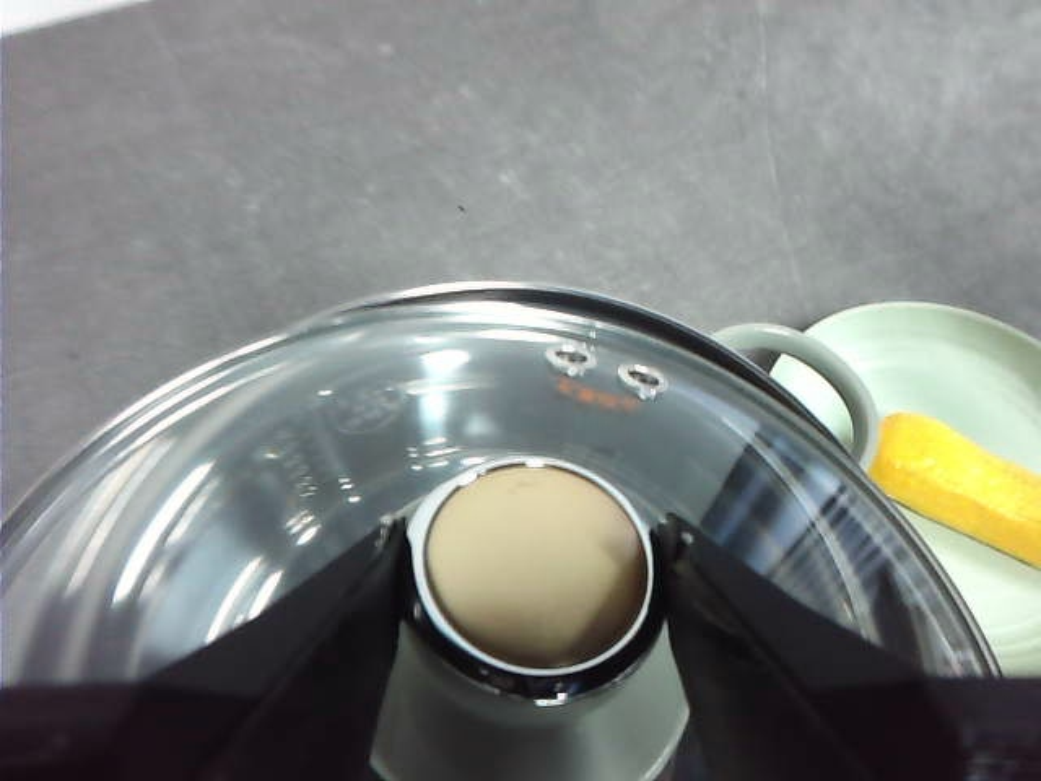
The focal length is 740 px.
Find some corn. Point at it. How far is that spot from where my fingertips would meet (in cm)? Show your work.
Where the fingertips would meet: at (532, 540), depth ≈ 13.3 cm
Corn: at (931, 467), depth ≈ 34.9 cm
Ahead = object depth − fingertip depth = 34.9 − 13.3 = 21.6 cm
Right of the fingertips ≈ 18.7 cm
Down from the fingertips ≈ 0.9 cm
Straight-line distance = √(ahead² + right² + down²) = √(21.6² + 18.7² + 0.9²) = 28.6 cm
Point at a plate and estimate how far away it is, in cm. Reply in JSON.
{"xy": [960, 366], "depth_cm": 41.7}
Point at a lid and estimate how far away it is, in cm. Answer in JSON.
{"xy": [269, 459], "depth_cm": 21.6}
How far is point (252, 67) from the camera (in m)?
0.520
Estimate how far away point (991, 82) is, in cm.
56.6
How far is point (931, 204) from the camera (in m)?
0.492
